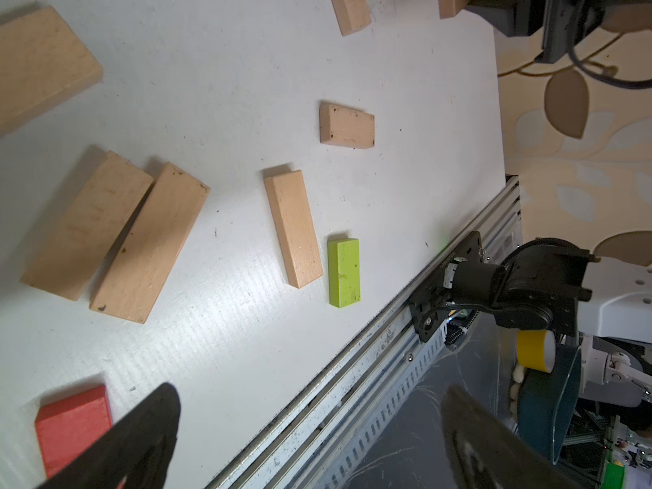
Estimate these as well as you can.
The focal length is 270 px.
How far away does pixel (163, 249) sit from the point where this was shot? about 158 millimeters
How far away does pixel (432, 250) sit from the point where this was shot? about 384 millimeters
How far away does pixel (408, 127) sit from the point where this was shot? about 328 millimeters
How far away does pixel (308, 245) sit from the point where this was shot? about 230 millimeters
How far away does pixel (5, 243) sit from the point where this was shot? about 125 millimeters
